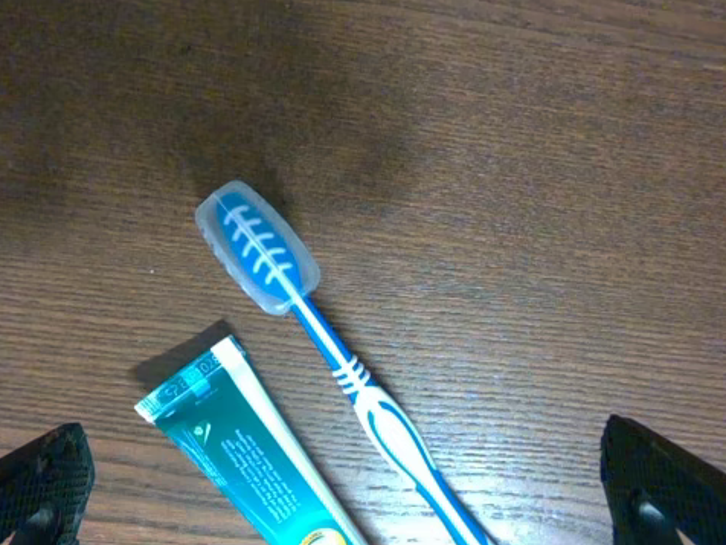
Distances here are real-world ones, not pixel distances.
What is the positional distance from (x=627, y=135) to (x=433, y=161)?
0.064 meters

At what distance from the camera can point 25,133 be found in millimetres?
132

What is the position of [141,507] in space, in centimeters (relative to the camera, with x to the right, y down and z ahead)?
(-7.1, 7.5, 15.2)

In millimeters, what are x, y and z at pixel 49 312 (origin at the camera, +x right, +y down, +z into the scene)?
(-93, 12, 140)

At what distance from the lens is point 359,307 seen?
15.5 centimetres

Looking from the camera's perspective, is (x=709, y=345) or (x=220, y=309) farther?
(x=709, y=345)

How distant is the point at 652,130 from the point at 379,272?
0.099 m

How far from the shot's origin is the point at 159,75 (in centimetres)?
13.6

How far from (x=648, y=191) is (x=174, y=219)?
15.0cm

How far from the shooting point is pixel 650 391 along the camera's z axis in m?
0.177

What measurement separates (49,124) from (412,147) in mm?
105

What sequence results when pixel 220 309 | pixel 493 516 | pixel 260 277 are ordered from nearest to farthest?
pixel 260 277 < pixel 220 309 < pixel 493 516

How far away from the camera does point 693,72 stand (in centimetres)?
16.3

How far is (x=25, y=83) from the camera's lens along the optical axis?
5.13 inches

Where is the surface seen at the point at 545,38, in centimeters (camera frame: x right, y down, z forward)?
(5.5, -7.1, 15.4)

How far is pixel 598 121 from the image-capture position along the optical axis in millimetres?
160

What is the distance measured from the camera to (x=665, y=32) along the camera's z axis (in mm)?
160

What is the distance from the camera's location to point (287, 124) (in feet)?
0.472

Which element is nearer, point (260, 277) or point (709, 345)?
point (260, 277)

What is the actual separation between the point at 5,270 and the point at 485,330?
0.147m

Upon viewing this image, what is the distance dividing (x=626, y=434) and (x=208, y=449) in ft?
0.355

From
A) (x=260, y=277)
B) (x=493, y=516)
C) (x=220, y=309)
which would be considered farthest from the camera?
(x=493, y=516)

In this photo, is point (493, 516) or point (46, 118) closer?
point (46, 118)
